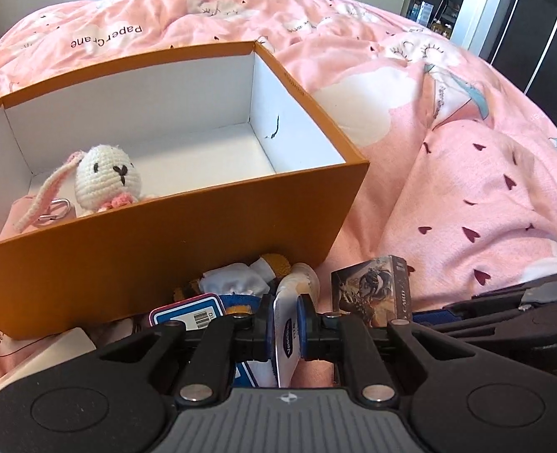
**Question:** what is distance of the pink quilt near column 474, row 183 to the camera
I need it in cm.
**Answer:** 23.5 cm

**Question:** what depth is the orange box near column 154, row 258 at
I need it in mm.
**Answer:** 173 mm

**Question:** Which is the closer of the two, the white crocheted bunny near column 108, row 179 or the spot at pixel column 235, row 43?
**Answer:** the white crocheted bunny near column 108, row 179

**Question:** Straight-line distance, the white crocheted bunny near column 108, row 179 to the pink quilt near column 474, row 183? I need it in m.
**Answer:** 0.301 m

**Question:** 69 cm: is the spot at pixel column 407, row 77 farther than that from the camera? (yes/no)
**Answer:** no

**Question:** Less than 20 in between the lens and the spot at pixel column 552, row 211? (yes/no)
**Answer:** yes

